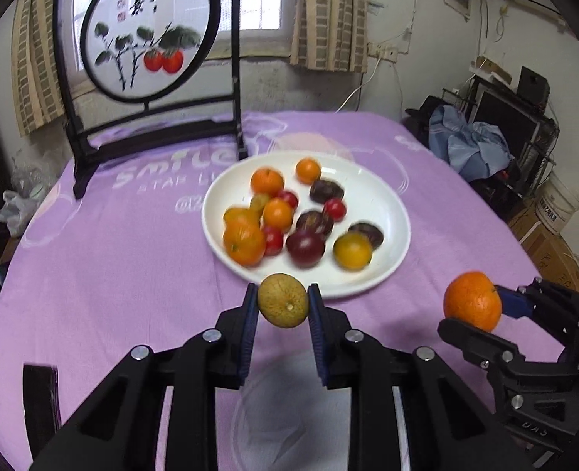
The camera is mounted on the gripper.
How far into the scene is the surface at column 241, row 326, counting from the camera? 8.8cm
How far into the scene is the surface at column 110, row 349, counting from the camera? 16.5cm
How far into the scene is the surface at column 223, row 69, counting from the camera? 80.0cm
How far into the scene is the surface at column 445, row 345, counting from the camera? 19.5cm
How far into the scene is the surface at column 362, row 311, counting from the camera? 22.5cm
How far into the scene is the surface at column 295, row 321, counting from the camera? 10.7cm
